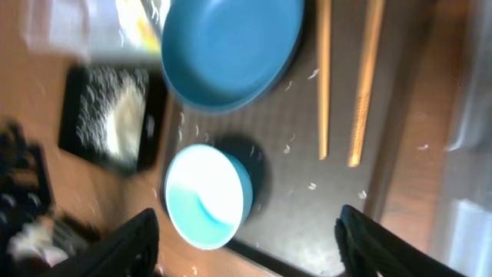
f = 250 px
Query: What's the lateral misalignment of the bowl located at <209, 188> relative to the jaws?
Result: 0.050 metres to the left
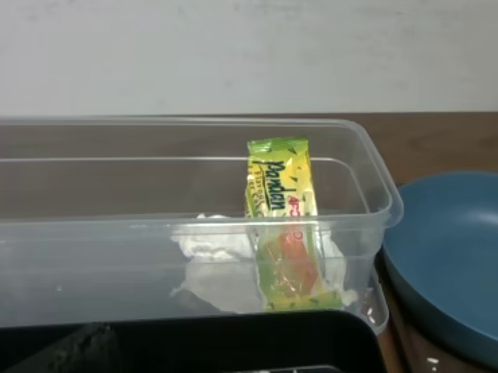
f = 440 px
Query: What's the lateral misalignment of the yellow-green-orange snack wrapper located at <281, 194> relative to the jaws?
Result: 0.020 metres to the left
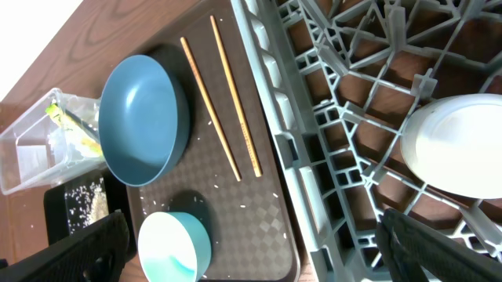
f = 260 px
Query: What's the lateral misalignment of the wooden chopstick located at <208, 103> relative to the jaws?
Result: 0.060 metres to the left
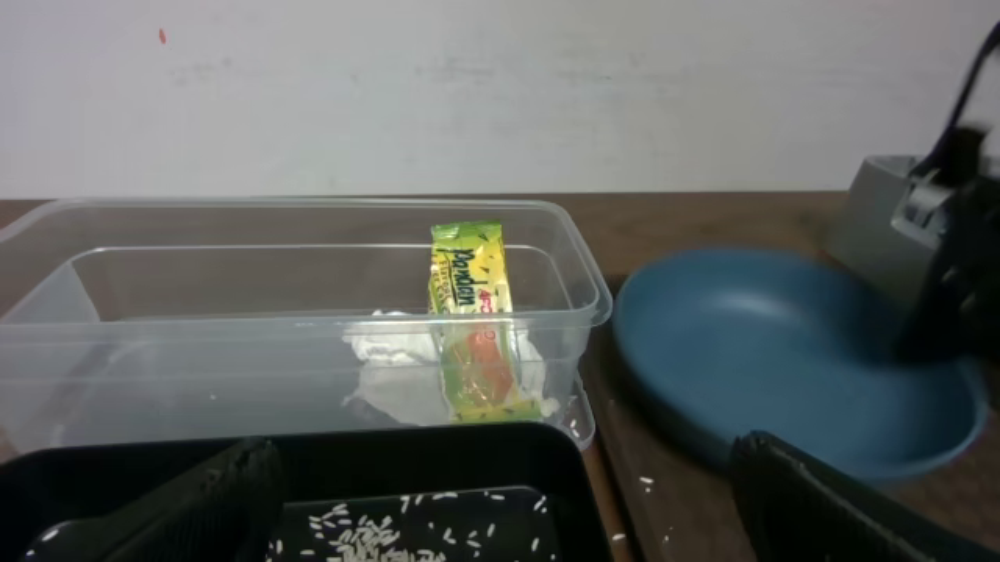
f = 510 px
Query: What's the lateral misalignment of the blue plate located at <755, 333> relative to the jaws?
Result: 0.187 metres to the right
